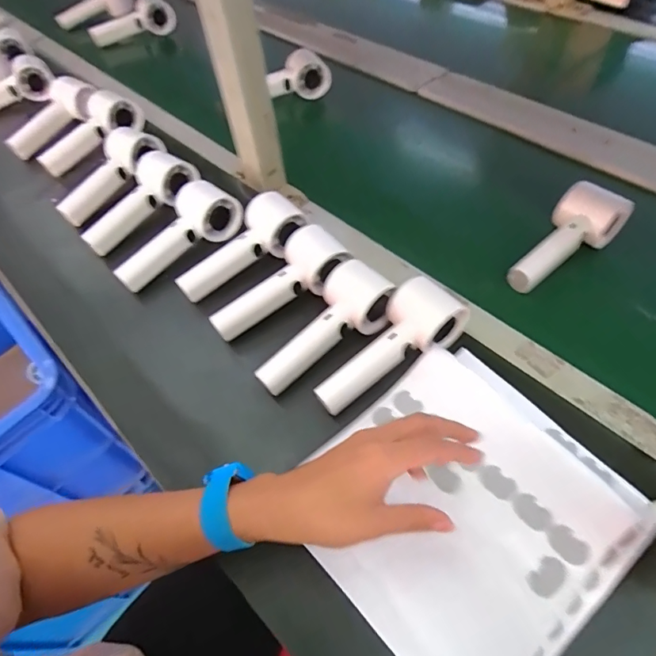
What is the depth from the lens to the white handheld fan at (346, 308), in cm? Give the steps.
Edges: (371, 269), (275, 396)
True size parallel to the image plane ≈ 15.6 cm
Size in the image = √((371 − 275)² + (396 − 269)²) = 159 px
Focal length ≈ 450 px
Depth = focal length × true size / size in the image = 450 × 15.6 / 159 = 44.2 cm
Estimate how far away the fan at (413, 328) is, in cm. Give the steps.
Edges: (439, 285), (332, 415)
True size parallel to the image plane ≈ 15.9 cm
Size in the image = √((439 − 332)² + (415 − 285)²) = 168 px
Depth = focal length × true size / size in the image = 450 × 15.9 / 168 = 42.6 cm
